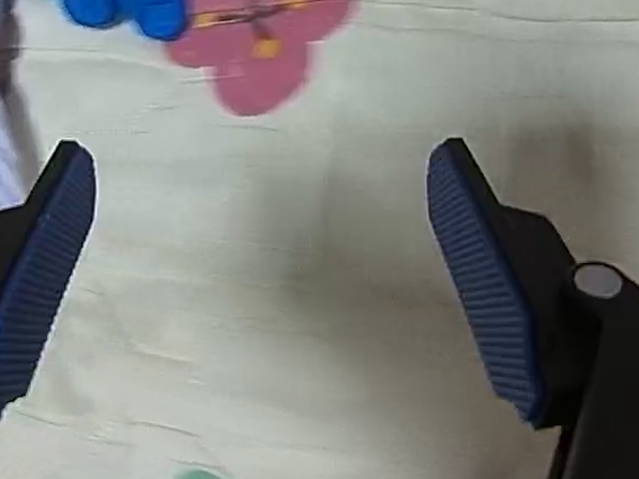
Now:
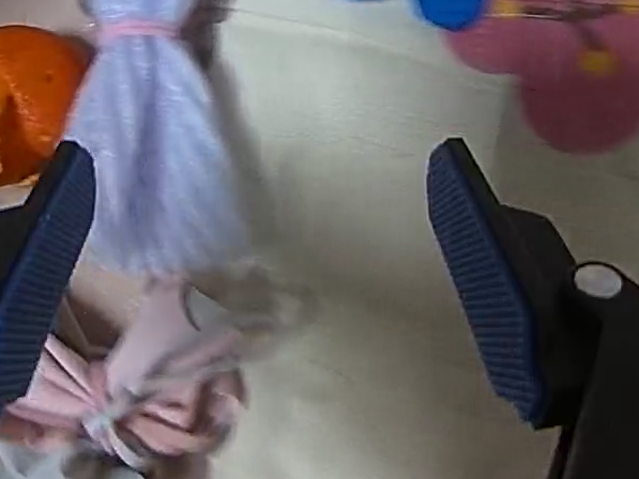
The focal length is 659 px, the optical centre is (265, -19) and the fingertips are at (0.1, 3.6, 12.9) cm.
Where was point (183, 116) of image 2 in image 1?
out of view
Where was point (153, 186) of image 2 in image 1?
out of view
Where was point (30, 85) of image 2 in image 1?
out of view
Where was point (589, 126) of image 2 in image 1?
[259, 97]
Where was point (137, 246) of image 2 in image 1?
out of view
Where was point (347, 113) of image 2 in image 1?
[98, 109]
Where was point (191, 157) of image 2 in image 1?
out of view
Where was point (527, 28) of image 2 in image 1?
[219, 31]
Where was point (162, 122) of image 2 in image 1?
out of view
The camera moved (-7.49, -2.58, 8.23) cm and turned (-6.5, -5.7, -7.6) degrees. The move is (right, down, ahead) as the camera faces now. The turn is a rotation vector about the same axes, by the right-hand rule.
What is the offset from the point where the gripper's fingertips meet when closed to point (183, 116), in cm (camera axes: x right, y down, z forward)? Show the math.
Same point in image 1: out of view, so can't triangulate
Depth: about 18.9 cm
Right of the camera = (x - centre x) * depth / focal length = (183 - 265) * 18.9 / 659 = -2.4 cm
Down from the camera = (y - centre y) * depth / focal length = (116 - (-19)) * 18.9 / 659 = 3.9 cm
Offset = (right, down, depth) - fingertips = (-2.4, 3.9, 18.9) - (0.1, 3.6, 12.9) = (-2.5, 0.3, 6.0) cm
Between the fingers? no
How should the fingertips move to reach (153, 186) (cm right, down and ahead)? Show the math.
Same point in image 1: out of view, so can't triangulate
Depth: about 17.9 cm
Right of the camera: about -3.2 cm
Down from the camera: about 5.8 cm
Offset = (right, down, depth) - fingertips = (-3.2, 5.8, 17.9) - (0.1, 3.6, 12.9) = (-3.3, 2.2, 5.0) cm
Between the fingers? no
